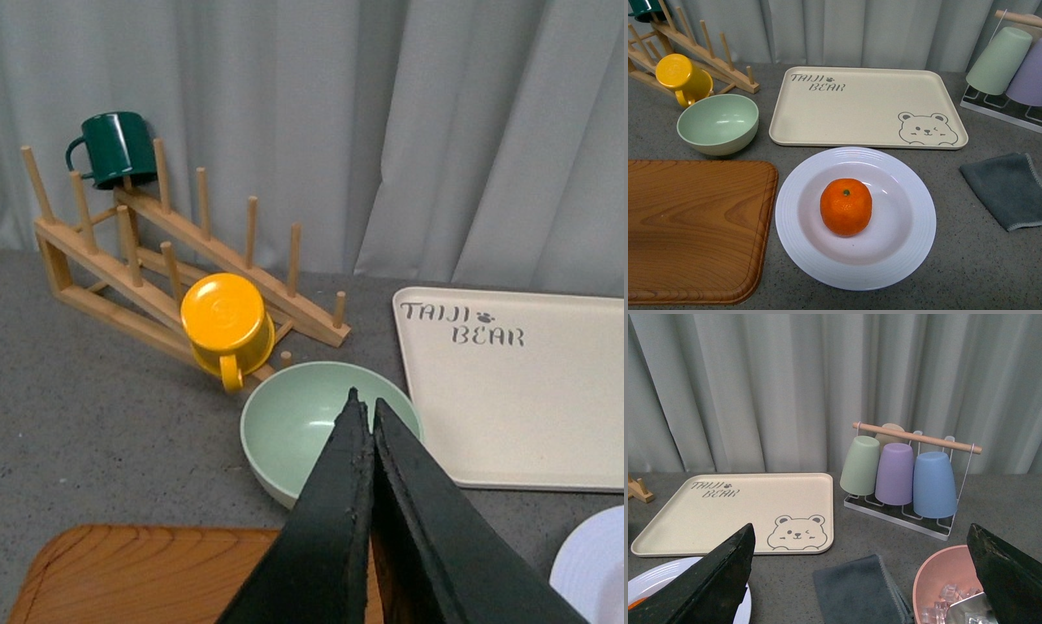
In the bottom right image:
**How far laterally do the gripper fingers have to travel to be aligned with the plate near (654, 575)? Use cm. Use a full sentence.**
Measured sideways from the fingers, the position of the plate near (654, 575) is 29.4 centimetres to the left.

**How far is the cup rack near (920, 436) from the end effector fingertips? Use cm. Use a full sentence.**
The cup rack near (920, 436) is located 43.9 centimetres from the end effector's fingertips.

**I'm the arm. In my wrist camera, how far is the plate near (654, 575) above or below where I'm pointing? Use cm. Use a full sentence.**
The tool-frame vertical offset from the gripper line to the plate near (654, 575) comes out to 27.4 centimetres down.

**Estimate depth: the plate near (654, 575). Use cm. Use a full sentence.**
The scene depth at the plate near (654, 575) is 40.3 centimetres.

